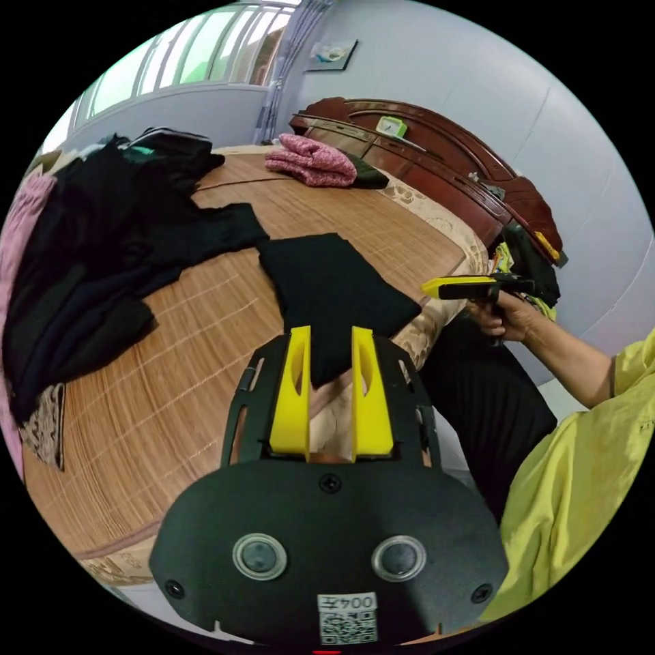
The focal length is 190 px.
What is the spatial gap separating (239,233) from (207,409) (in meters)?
0.403

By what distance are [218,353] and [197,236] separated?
326mm

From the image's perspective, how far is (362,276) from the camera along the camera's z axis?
0.410 m

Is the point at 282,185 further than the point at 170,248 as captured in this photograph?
Yes

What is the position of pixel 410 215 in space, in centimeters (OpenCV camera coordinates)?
(45.5, -65.5, 90.3)

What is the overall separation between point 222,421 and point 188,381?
7.8cm

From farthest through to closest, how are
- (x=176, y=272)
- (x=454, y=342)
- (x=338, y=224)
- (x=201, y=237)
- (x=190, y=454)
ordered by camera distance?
(x=338, y=224) → (x=454, y=342) → (x=201, y=237) → (x=176, y=272) → (x=190, y=454)

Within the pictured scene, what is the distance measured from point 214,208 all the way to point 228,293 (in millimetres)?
318

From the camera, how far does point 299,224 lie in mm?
525

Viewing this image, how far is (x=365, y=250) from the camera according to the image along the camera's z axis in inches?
21.10

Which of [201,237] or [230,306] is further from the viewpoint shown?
[201,237]

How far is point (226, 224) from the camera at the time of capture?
420 mm

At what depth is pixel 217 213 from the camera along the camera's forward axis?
1.426ft

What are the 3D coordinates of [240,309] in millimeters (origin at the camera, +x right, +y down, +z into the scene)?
(-157, -43, 319)

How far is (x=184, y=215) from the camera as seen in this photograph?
36.2cm

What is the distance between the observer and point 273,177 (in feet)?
2.321

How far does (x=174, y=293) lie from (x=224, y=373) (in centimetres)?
20.2

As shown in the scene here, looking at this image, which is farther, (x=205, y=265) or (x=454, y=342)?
(x=454, y=342)

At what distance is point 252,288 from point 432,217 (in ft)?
3.730

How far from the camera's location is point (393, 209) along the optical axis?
2.861 ft

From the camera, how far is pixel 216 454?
19.3 cm

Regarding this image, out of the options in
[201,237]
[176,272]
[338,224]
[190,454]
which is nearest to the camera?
[190,454]

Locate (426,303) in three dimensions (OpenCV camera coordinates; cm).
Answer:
(26.4, -8.1, 47.7)
